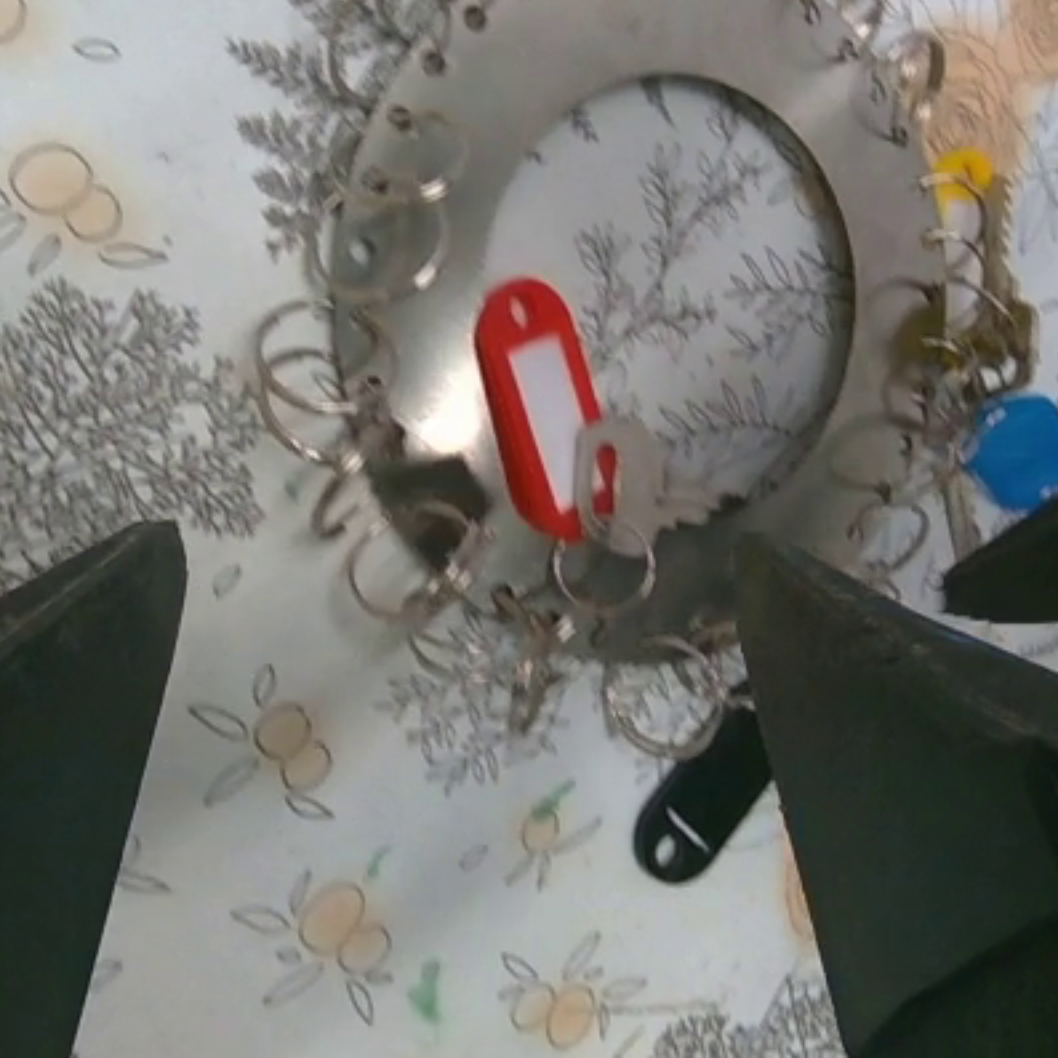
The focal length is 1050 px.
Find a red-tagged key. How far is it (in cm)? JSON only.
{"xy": [542, 393], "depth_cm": 18.8}
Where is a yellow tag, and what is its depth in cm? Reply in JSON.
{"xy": [968, 163], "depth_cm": 23.7}
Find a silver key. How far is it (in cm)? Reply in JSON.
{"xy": [654, 505], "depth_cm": 20.1}
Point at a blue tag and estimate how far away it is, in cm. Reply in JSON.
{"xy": [1027, 459], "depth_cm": 23.8}
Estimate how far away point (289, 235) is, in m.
0.17
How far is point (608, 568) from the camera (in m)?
0.20
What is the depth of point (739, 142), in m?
0.21
